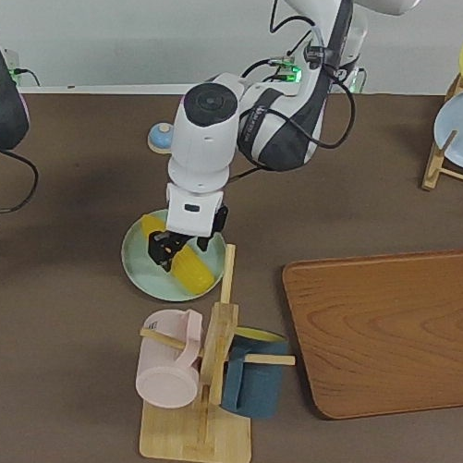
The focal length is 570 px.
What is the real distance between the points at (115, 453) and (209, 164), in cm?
43.5
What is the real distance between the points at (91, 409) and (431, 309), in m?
0.58
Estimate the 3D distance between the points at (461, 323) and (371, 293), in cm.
15.0
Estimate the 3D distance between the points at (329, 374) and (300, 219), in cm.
29.6
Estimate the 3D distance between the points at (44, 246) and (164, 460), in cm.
41.2
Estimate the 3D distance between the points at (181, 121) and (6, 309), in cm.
44.9
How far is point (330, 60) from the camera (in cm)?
76.0
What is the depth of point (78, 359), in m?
0.90
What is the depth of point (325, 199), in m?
1.08
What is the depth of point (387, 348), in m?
0.91
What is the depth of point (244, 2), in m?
1.78
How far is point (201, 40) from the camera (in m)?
1.91
